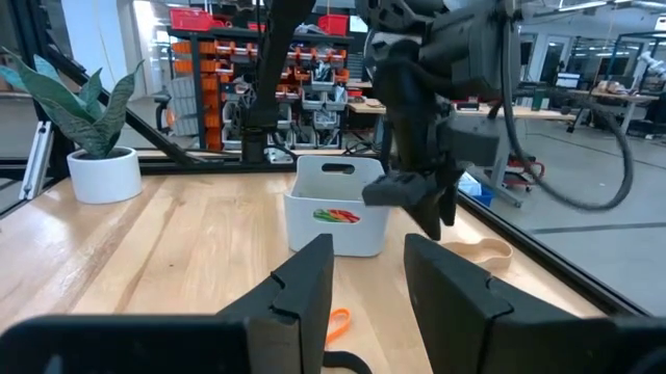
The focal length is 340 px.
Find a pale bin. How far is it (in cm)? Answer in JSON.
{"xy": [327, 209], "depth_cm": 40.3}
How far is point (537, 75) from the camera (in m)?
4.887
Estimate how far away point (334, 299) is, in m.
0.359
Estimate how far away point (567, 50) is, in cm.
482.0
